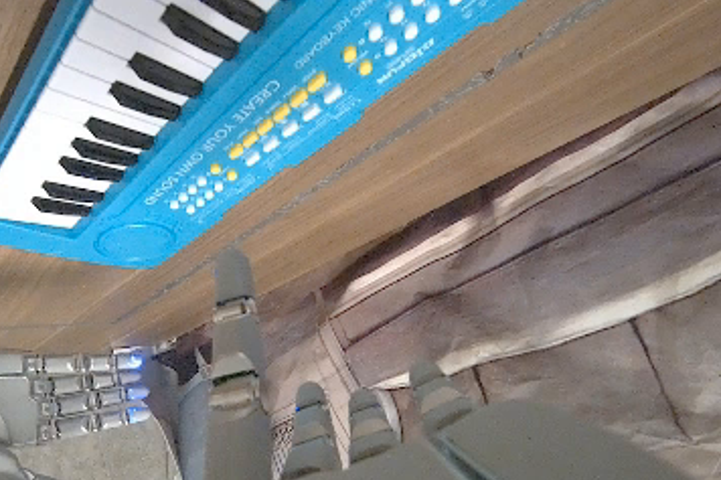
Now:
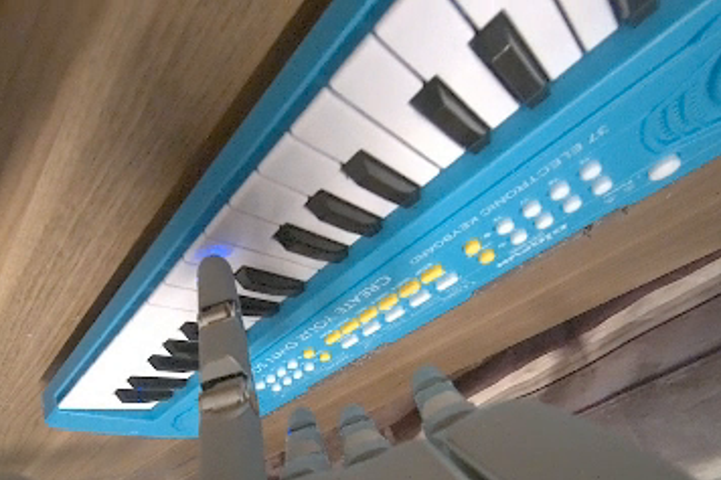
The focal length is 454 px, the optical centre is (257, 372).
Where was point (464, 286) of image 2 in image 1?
[352, 103]
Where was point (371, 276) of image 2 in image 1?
[261, 79]
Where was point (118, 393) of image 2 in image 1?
[34, 202]
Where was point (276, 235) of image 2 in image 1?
[163, 17]
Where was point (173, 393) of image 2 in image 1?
[91, 209]
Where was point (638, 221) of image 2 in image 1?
[539, 72]
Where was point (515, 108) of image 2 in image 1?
out of view
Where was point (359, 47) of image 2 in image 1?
out of view
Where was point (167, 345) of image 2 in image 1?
[76, 144]
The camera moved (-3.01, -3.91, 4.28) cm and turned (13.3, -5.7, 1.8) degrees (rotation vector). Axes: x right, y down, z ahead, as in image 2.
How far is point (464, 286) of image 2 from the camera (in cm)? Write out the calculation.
Same point in image 1: (352, 103)
Lens distortion: small, but non-square pixels can throw off triangulation
Depth ≈ 23.1 cm
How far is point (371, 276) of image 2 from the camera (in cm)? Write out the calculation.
Same point in image 1: (261, 79)
Lens distortion: small, but non-square pixels can throw off triangulation
Depth ≈ 20.9 cm
